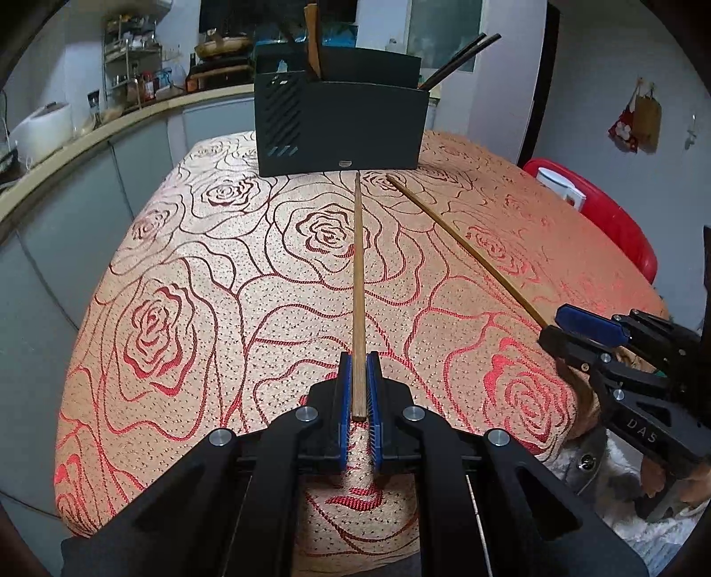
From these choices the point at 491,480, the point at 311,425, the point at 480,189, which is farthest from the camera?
the point at 480,189

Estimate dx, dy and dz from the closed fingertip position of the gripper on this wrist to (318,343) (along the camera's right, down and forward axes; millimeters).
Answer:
(-19, -10, 9)

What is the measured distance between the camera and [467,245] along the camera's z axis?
21.5 cm

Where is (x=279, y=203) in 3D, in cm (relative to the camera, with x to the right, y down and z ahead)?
(-7.1, -8.6, 24.2)

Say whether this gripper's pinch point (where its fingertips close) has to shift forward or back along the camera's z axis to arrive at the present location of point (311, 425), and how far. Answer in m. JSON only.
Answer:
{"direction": "back", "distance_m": 0.056}

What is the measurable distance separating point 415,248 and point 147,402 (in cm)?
20.4

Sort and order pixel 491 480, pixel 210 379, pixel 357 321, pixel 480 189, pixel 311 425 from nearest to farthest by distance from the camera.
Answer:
1. pixel 491 480
2. pixel 311 425
3. pixel 210 379
4. pixel 357 321
5. pixel 480 189

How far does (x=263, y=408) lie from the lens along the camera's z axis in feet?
0.367

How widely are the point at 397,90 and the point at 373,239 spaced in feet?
0.662

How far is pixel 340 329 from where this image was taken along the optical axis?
0.484 feet

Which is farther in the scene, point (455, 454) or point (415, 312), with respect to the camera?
point (415, 312)

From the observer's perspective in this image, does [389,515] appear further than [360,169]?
No

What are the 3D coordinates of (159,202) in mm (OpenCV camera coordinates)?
(-229, -108, 248)

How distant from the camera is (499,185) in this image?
13.73 inches

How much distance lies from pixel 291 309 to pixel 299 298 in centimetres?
1.0

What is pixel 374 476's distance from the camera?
0.304ft

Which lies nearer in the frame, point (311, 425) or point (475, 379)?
point (311, 425)

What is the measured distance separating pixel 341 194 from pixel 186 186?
0.660ft

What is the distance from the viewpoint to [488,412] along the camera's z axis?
114mm

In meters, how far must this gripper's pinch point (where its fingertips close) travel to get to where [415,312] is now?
0.052

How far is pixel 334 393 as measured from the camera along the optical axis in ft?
0.303

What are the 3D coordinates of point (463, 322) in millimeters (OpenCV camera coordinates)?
(66, 17, 157)

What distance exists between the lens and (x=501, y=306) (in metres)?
0.168

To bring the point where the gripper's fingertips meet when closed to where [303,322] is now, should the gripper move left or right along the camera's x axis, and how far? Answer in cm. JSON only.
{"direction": "left", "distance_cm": 2.8}

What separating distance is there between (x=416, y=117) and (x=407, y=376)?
307mm

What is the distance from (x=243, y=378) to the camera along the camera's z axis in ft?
0.398

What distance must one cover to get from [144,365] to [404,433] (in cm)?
13.9
